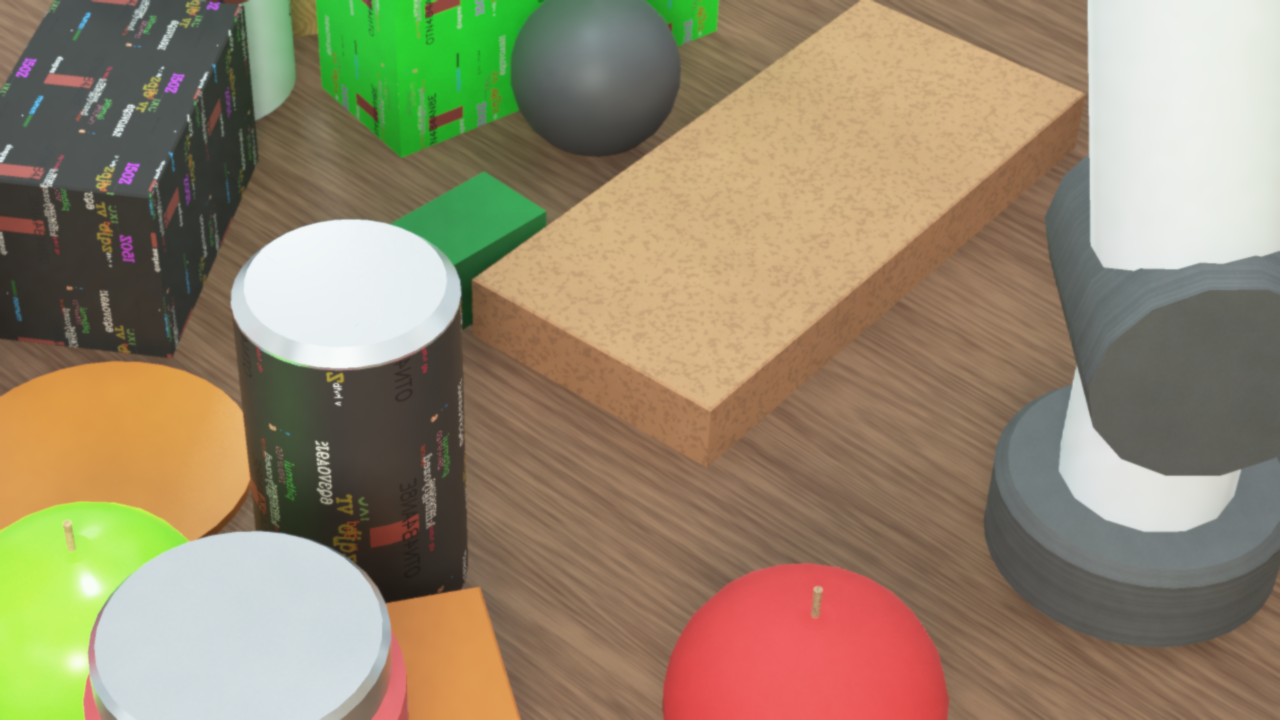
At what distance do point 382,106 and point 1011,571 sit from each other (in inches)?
12.73

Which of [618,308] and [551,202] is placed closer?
[618,308]

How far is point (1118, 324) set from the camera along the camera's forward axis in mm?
668

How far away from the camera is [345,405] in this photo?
665 mm

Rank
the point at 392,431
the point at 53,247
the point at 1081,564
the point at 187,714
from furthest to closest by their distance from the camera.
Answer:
the point at 53,247 > the point at 1081,564 > the point at 392,431 > the point at 187,714

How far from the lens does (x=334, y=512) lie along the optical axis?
69.3 centimetres

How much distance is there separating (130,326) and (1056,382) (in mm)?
328

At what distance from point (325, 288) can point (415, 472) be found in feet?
0.20

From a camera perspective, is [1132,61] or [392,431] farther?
[392,431]

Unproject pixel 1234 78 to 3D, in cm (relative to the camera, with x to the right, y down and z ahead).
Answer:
(15.7, -7.4, 62.2)

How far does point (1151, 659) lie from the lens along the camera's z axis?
2.431 feet

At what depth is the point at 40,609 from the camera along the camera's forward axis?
64.9cm

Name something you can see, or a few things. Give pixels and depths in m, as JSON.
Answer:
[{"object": "ball", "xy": [595, 74], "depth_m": 0.886}, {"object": "coaster", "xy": [124, 445], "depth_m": 0.794}]

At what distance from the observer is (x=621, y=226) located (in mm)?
855

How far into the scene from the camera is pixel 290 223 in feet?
2.94

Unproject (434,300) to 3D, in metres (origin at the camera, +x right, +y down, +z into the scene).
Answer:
(-0.059, -0.017, 0.673)

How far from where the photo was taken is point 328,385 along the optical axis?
66.0cm

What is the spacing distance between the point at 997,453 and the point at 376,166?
11.47 inches
